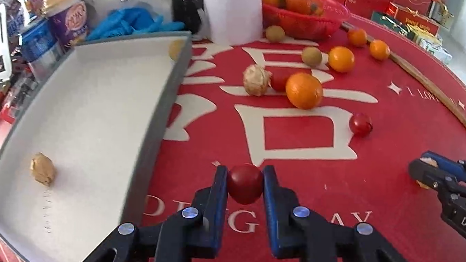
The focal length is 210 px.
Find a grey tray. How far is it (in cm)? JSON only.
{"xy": [167, 98], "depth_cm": 18.6}
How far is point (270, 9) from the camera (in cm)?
27.2
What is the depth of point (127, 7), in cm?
26.1
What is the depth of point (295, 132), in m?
0.190
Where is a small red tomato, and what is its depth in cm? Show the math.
Position in the image: (244, 183)
Endpoints: (245, 163), (245, 205)
Size in the image = 205 − 163 = 42 px
True size ≈ 2.3 cm
Depth = focal length × true size ÷ size in the image = 210 × 2.3 ÷ 42 = 11.5 cm
